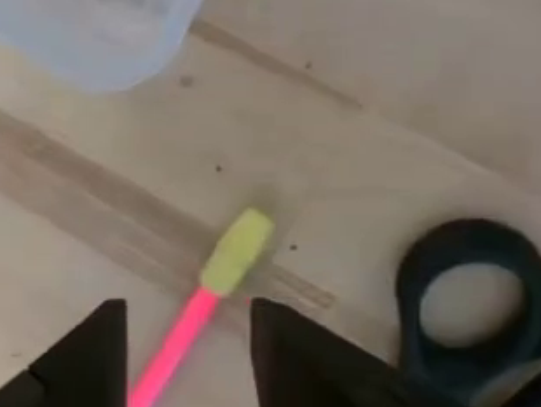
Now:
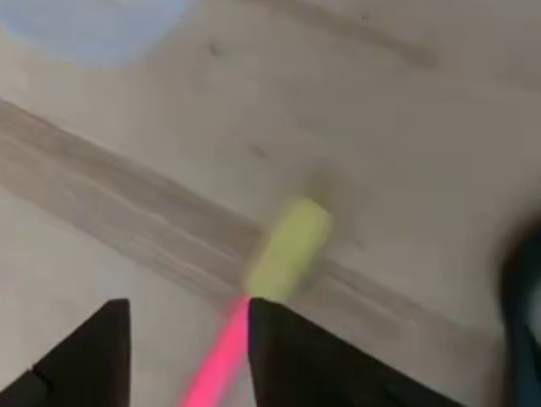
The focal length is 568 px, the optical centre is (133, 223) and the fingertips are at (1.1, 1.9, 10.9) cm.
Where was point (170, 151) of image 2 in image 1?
[143, 163]
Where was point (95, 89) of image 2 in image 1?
[82, 107]
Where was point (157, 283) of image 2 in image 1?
[125, 276]
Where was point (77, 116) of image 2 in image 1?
[64, 128]
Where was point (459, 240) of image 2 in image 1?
[368, 248]
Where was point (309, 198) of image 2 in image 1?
[256, 209]
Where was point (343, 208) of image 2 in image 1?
[281, 218]
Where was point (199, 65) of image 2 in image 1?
[172, 94]
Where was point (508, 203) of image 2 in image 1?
[404, 221]
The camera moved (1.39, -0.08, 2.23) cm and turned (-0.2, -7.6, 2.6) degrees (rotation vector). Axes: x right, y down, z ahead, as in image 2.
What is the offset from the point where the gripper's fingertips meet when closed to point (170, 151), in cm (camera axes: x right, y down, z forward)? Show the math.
In image 1: (143, 163)
Lens distortion: small
With the camera's turn undone = (143, 163) rotated by (0.2, 7.6, -2.6) degrees = (216, 158)
Disparity in x = 216 - 170 = 46 px
Pixels from centre = 216 - 133 = 83 px
Depth = (focal length * move right - pixels from centre * move ahead) / disparity = (568 * 1.39 - 83 * 2.23) / 46 = (789.52 - 185.09) / 46 = 604.43 / 46 = 13.1 cm
Right of the camera = (x - centre x) * depth / focal length = (170 - 133) * 13.1 / 568 = 0.9 cm
Down from the camera = (y - centre y) * depth / focal length = (151 - 223) * 13.1 / 568 = -1.7 cm
Offset = (right, down, depth) - fingertips = (0.9, -1.7, 13.1) - (1.1, 1.9, 10.9) = (-0.2, -3.6, 2.2) cm
Would the fingertips close on that exact spot? no
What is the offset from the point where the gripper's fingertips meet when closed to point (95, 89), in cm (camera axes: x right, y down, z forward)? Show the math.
In image 1: (82, 107)
Lens distortion: small
With the camera's turn undone = (82, 107) rotated by (0.2, 7.6, -2.6) degrees = (152, 106)
Disparity in x = 152 - 95 = 57 px
Pixels from centre = 152 - 133 = 19 px
Depth = (focal length * move right - pixels from centre * move ahead) / disparity = (568 * 1.39 - 19 * 2.23) / 57 = (789.52 - 42.37) / 57 = 747.15 / 57 = 13.1 cm
Right of the camera = (x - centre x) * depth / focal length = (95 - 133) * 13.1 / 568 = -0.9 cm
Down from the camera = (y - centre y) * depth / focal length = (89 - 223) * 13.1 / 568 = -3.1 cm
Offset = (right, down, depth) - fingertips = (-0.9, -3.1, 13.1) - (1.1, 1.9, 10.9) = (-2.0, -5.0, 2.2) cm
Would the fingertips close on that exact spot? no
